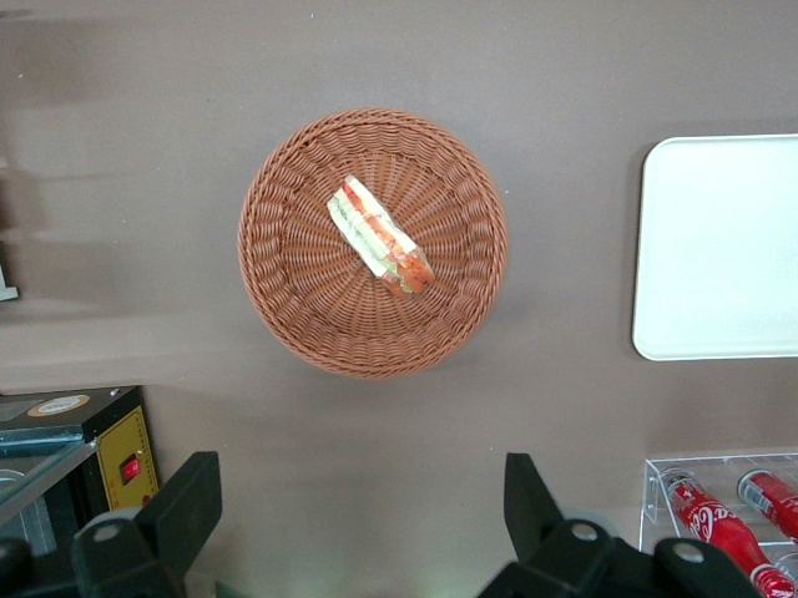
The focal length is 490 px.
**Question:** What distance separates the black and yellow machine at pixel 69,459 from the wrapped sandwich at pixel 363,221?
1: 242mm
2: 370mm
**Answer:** 2

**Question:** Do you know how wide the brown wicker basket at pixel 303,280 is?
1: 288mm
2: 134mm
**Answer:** 1

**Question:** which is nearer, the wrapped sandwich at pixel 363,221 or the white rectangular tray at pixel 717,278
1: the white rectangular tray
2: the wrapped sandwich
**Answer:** 2

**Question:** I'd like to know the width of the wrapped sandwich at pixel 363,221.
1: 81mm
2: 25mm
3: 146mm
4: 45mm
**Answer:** 4

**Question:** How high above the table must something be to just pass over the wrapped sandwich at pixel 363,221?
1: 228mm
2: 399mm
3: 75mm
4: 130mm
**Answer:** 4

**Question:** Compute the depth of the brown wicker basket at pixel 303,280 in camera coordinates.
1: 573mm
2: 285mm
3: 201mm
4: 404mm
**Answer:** 1

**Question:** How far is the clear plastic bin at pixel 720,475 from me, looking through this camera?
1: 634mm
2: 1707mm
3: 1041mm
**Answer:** 1

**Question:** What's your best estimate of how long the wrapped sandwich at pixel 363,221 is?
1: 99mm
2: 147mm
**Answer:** 2

